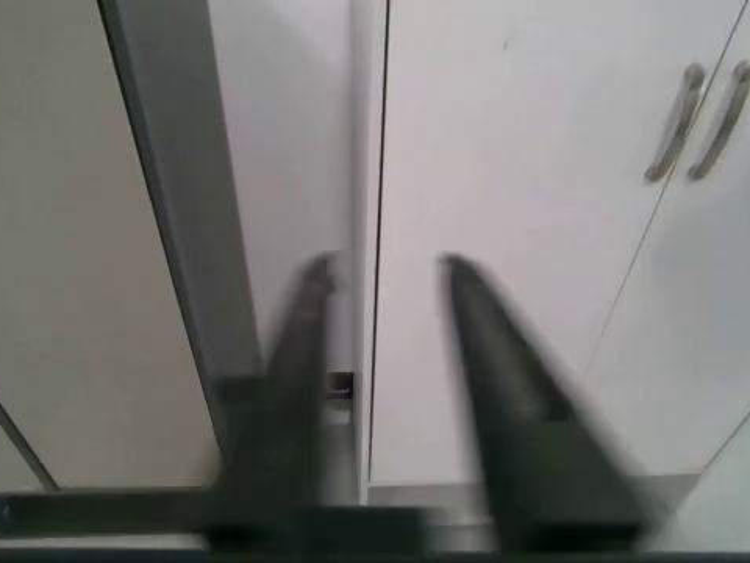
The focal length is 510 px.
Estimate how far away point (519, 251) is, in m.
0.354
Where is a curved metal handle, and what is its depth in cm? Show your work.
Position in the image: (686, 102)
Edges: (656, 180), (700, 65)
Size in pixels = √((700 − 656)² + (180 − 65)²) = 123 px
Real size ≈ 6.9 cm
Depth = focal length × real size / size in pixels = 510 × 6.9 / 123 = 28.6 cm
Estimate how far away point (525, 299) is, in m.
0.383
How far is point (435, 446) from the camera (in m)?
0.498
